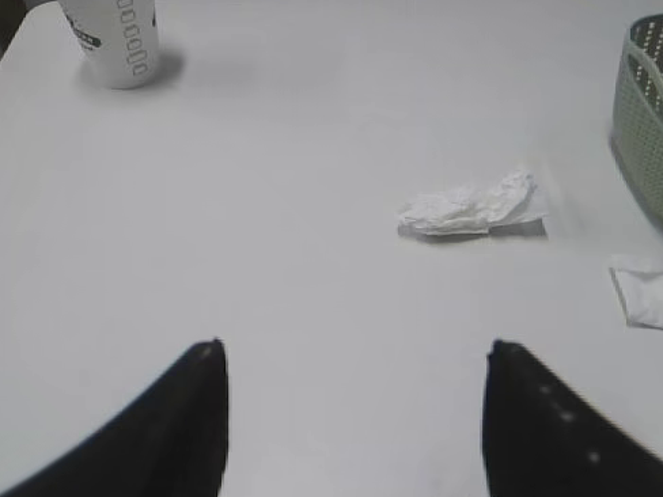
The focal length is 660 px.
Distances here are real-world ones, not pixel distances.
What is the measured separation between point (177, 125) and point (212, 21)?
16.4cm

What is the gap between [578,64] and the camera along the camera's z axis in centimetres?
60.5

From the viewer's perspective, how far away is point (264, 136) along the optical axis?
0.54 metres

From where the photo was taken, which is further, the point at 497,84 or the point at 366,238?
the point at 497,84

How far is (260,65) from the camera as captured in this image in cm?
60.3

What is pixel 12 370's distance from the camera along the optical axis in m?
0.40

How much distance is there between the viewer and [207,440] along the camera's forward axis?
0.350 feet

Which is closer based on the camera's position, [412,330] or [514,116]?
[412,330]

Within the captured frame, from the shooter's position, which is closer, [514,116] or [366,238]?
[366,238]

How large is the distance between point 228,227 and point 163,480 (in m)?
0.39

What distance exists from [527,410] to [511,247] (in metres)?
0.38

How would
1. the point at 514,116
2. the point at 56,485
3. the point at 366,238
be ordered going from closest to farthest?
1. the point at 56,485
2. the point at 366,238
3. the point at 514,116

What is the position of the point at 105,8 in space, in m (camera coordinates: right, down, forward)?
(-0.173, -0.184, 0.509)

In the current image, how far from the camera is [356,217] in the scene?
1.566 feet

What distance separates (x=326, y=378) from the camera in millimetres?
394

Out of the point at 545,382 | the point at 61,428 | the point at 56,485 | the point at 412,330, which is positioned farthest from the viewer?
the point at 412,330

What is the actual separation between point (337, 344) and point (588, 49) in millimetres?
403

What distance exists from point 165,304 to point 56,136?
0.20 m

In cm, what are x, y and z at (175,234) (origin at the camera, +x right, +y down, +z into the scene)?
(-10.9, -1.0, 46.8)

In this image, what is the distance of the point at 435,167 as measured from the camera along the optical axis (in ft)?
1.68

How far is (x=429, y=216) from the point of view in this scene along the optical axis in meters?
0.45

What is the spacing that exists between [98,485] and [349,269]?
1.222 ft

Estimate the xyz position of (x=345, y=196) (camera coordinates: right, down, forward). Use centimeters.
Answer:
(1.1, -3.9, 49.2)
